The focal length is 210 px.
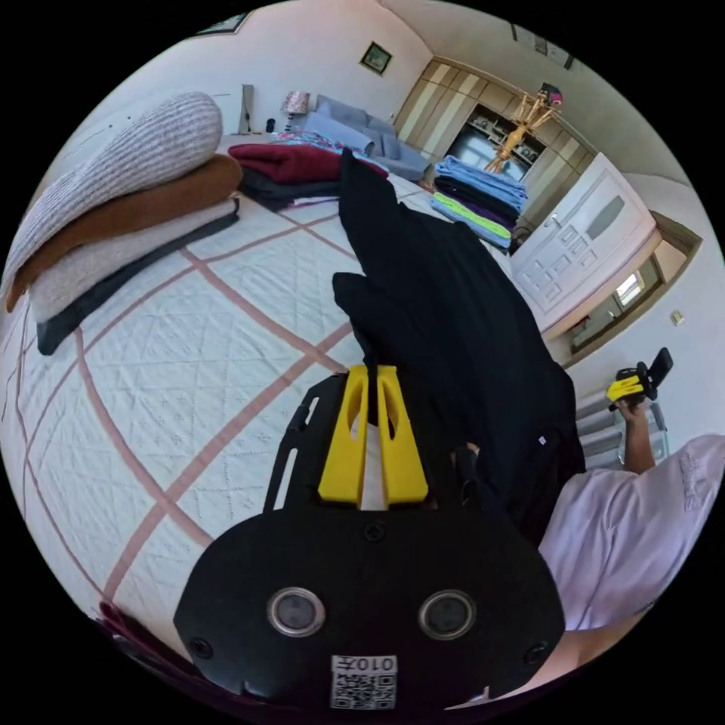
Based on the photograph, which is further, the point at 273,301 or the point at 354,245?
the point at 354,245

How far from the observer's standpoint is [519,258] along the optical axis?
1.971m

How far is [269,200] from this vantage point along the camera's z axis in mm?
342

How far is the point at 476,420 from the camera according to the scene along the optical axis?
0.259 meters

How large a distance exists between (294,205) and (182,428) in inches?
19.26

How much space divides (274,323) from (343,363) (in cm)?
9.7

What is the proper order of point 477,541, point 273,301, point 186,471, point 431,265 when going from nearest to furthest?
point 477,541, point 186,471, point 273,301, point 431,265

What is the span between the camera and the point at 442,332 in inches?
12.14

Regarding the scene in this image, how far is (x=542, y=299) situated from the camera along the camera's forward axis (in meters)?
2.031

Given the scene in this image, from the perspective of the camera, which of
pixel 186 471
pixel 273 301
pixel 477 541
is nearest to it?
pixel 477 541

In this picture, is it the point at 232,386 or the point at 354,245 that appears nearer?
the point at 232,386

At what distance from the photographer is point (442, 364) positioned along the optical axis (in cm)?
27.2

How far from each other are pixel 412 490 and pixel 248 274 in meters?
0.320

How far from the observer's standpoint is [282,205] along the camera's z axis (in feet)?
1.171

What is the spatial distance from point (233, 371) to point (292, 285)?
148 mm

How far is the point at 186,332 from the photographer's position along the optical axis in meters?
0.190

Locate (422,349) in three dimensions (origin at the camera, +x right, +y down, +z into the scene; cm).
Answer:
(7.2, -2.6, 25.9)

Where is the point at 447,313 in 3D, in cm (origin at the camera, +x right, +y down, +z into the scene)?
(14.3, -9.8, 34.3)

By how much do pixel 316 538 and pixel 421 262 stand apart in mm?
468

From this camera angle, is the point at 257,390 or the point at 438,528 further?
the point at 257,390

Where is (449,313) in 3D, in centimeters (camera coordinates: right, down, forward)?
(14.8, -9.7, 34.5)

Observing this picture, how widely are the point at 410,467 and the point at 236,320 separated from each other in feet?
0.804

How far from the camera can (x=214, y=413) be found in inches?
6.70
